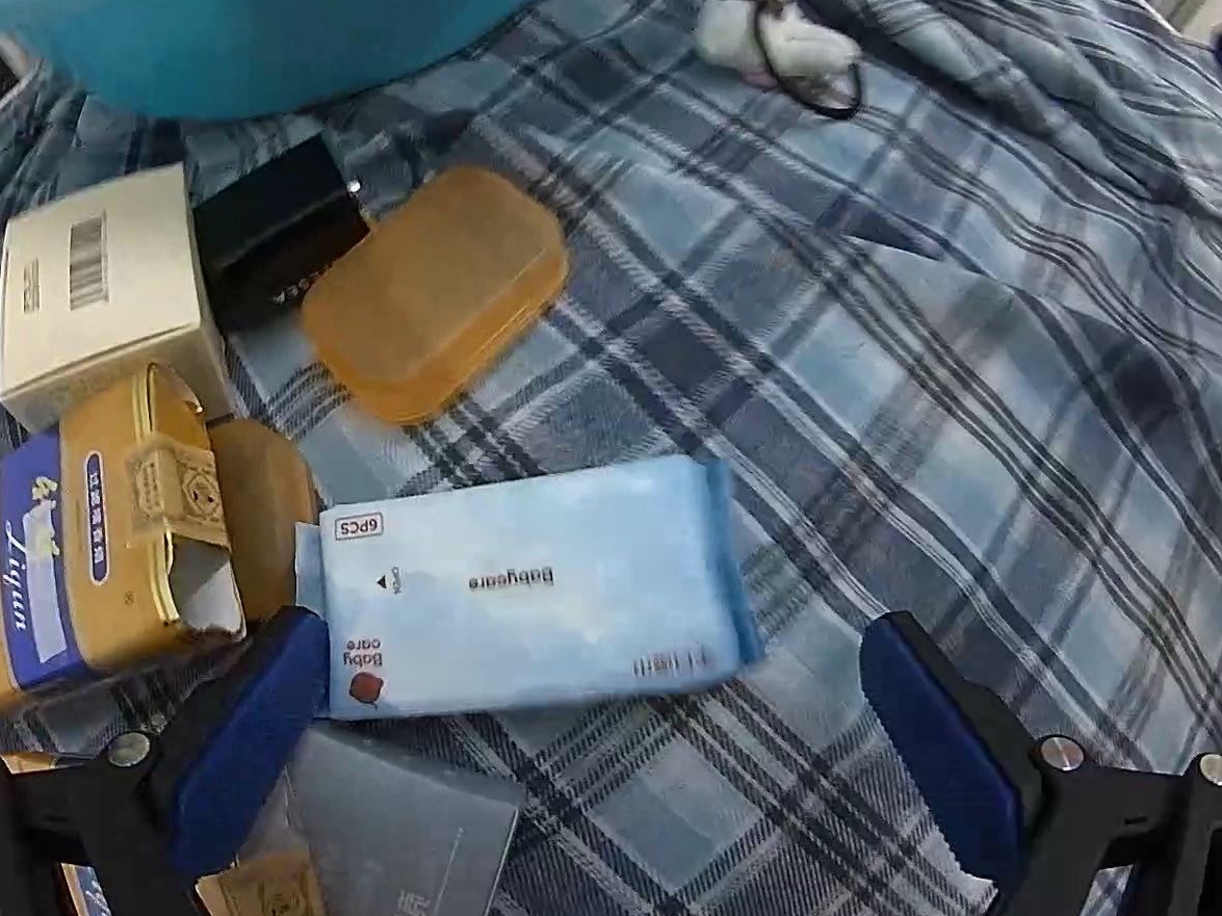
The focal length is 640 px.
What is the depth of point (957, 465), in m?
0.139
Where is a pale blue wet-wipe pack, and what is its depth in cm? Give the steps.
Pixel: (583, 584)
Edge pixels: (508, 483), (542, 705)
Apparent size = √((542 − 508)² + (705 − 483)²) = 225 px
Physical size ≈ 4.0 cm
Distance from the camera = focal length × physical size ÷ apparent size = 640 × 4.0 ÷ 225 = 11.4 cm
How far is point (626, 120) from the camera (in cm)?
17.7
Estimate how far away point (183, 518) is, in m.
0.093
